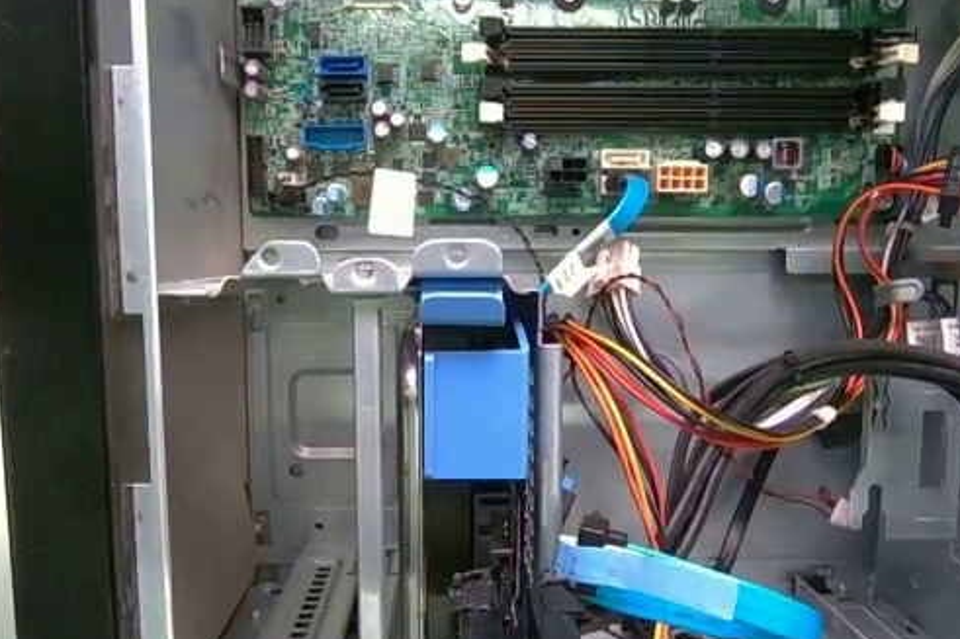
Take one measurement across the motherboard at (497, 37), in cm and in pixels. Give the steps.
Real size ≈ 23.7 cm
Endpoints: (241, 37), (906, 37)
Size in the image = 906 − 241 = 665 px
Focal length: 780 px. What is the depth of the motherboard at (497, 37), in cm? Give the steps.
Depth = focal length × real size / size in the image = 780 × 23.7 / 665 = 27.8 cm
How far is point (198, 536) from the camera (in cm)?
23.4
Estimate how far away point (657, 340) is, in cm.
30.7
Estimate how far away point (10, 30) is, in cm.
13.1
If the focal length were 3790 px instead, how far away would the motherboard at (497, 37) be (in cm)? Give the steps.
Depth = focal length × real size / size in the image = 3790 × 23.7 / 665 = 135.1 cm
